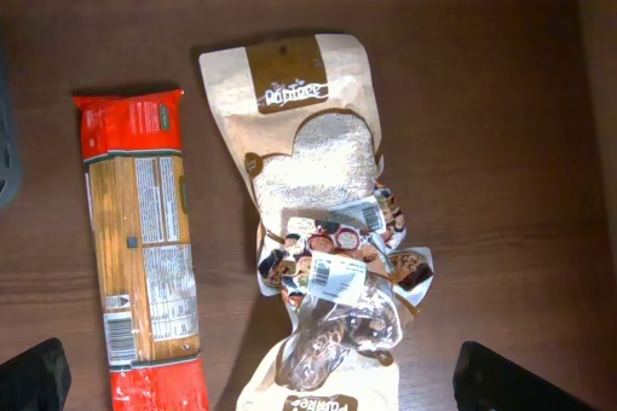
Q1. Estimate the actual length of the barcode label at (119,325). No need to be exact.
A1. approx. 4 centimetres

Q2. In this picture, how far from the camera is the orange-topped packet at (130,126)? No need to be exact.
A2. approx. 34 centimetres

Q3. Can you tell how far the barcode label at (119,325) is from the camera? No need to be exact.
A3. approx. 33 centimetres

